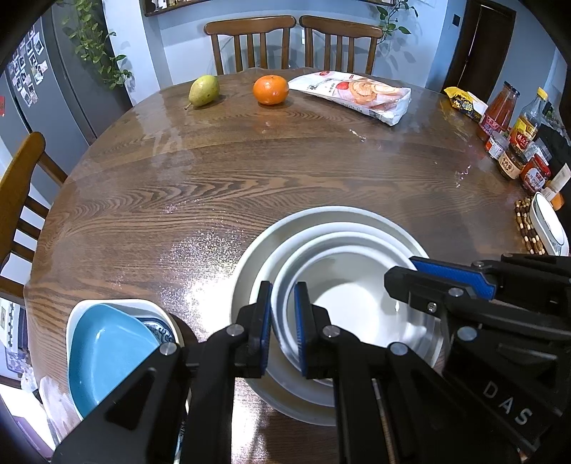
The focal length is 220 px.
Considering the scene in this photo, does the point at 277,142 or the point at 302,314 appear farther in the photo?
the point at 277,142

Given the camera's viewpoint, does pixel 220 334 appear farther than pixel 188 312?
No

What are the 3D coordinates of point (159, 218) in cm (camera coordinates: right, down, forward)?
(-14.2, -1.7, 21.5)

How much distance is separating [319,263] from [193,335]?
0.396ft

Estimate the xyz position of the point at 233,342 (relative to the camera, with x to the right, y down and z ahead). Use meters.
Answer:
(-0.020, 0.040, 0.072)

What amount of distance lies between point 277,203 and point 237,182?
2.23 inches

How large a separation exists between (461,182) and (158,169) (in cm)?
45.4

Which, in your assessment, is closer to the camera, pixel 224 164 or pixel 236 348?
pixel 236 348

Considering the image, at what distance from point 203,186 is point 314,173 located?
0.13 meters

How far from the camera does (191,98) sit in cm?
31.7

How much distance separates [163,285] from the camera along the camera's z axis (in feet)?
0.58

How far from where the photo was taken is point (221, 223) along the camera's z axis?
212mm

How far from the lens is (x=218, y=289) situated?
179mm

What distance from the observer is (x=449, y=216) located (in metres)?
0.22

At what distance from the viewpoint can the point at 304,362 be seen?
6.9 cm

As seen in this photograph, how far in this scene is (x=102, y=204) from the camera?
22.8 cm

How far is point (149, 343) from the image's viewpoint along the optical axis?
130 millimetres
